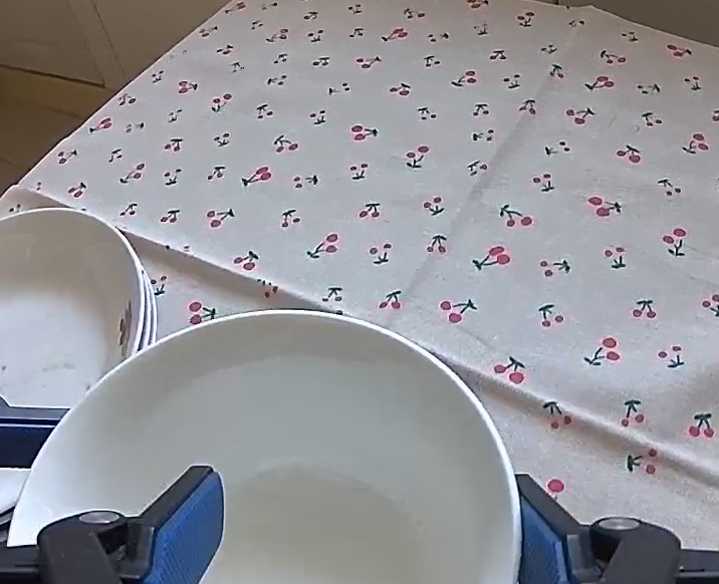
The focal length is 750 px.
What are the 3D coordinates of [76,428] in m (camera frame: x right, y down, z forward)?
(-0.063, 0.030, 0.156)

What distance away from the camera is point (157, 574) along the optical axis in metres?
0.095

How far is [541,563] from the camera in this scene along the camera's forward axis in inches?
4.39

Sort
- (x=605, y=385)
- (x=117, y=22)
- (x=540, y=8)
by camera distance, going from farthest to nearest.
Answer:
(x=117, y=22)
(x=540, y=8)
(x=605, y=385)

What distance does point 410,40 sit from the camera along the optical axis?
1.603ft

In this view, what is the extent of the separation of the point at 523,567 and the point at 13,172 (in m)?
1.554

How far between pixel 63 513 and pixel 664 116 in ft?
1.235

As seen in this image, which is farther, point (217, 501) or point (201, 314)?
point (201, 314)

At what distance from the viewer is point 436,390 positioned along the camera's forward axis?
0.149 meters

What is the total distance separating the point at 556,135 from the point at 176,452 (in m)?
0.308

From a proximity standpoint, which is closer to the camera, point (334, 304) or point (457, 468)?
point (457, 468)

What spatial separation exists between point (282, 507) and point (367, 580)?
26mm

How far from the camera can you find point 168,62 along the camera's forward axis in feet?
1.747

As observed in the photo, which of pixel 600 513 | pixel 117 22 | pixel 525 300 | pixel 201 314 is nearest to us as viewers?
pixel 600 513

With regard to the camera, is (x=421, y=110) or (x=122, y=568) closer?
(x=122, y=568)

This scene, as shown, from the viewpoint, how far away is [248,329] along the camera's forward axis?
164 mm

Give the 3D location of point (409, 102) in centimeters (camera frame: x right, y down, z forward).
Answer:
(3.0, -11.5, 44.3)

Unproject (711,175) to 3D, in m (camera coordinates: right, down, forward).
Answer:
(0.186, -0.063, 0.363)

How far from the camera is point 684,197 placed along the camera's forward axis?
0.356m

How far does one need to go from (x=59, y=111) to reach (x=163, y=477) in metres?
1.576

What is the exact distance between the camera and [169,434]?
0.165 m

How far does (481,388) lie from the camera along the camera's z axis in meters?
0.309

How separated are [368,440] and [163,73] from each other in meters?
0.437
